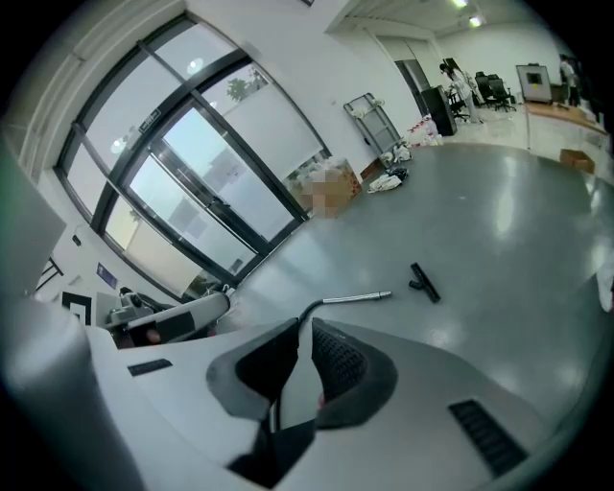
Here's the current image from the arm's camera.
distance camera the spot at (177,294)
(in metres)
Roughly 1.929 metres
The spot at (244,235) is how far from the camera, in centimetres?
Roughly 197.0 centimetres
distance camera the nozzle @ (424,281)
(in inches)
Roughly 26.9 inches
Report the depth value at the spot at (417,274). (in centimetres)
Roughly 73.2 centimetres
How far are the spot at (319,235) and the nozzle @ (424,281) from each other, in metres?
Roughly 1.207 metres
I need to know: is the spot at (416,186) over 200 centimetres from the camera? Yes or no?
No
